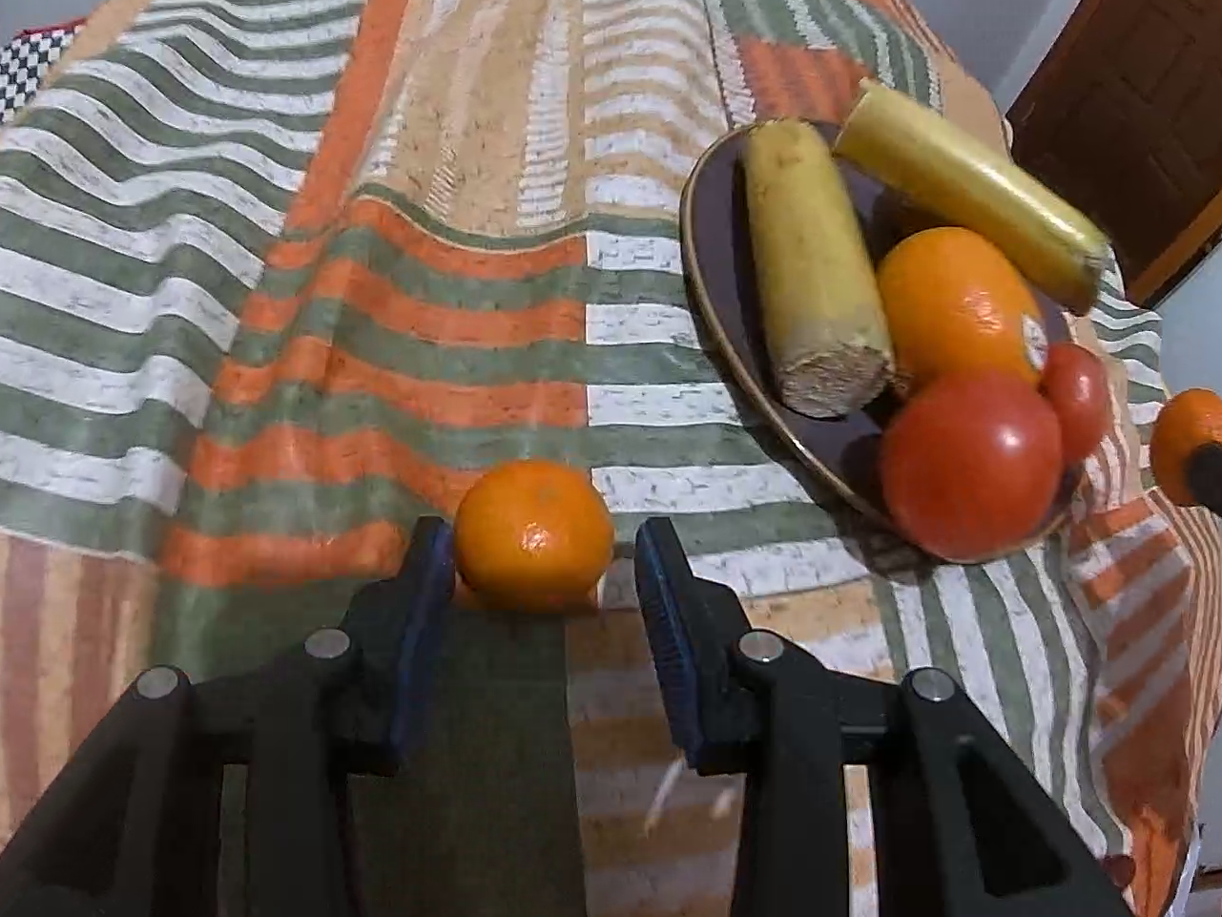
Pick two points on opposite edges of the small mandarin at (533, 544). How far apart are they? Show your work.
Real size ≈ 3.3 cm
Opposite edges: (533, 460), (533, 612)
Size in the image = 612 - 460 = 152 px
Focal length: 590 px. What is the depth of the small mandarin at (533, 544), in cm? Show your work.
Depth = focal length * real size / size in the image = 590 * 3.3 / 152 = 12.8 cm
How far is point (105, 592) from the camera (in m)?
0.098
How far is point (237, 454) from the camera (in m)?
0.124
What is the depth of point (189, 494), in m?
0.117
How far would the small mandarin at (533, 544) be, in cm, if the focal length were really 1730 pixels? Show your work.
Depth = focal length * real size / size in the image = 1730 * 3.3 / 152 = 37.6 cm
